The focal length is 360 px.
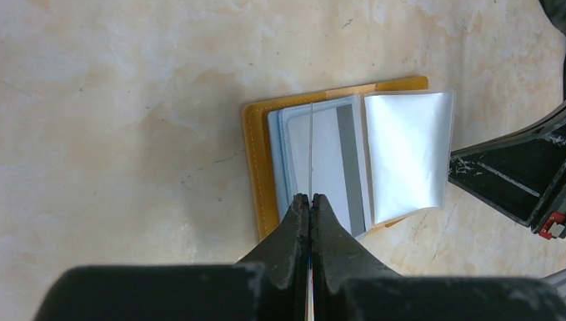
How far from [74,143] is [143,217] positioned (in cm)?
4.2

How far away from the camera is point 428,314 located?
0.03 m

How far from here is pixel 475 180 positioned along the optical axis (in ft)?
0.85

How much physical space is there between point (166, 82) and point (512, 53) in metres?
0.35

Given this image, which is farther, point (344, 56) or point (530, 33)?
point (530, 33)

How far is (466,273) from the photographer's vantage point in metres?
0.34

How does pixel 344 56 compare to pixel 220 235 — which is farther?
pixel 344 56

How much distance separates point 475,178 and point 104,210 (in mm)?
241

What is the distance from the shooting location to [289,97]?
203 mm

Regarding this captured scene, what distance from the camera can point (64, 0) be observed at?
0.14 m

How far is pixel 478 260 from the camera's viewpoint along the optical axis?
357 mm

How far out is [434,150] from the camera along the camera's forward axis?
9.32 inches

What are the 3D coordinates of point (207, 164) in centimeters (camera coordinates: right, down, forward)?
(-3.7, 0.2, 18.2)

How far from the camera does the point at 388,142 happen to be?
0.770ft

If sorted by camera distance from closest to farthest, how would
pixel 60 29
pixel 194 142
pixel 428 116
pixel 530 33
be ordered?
1. pixel 60 29
2. pixel 194 142
3. pixel 428 116
4. pixel 530 33

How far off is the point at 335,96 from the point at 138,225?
0.13 m

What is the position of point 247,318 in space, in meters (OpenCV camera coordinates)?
(-0.003, 0.013, 0.031)

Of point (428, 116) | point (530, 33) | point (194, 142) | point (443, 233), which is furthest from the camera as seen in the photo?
point (530, 33)

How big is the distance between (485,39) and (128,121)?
0.32 m

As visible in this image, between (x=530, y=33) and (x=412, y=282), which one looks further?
(x=530, y=33)

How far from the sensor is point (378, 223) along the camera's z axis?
246mm

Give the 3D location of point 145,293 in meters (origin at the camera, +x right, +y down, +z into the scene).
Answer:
(-0.012, 0.012, 0.032)

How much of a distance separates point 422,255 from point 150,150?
0.24 meters
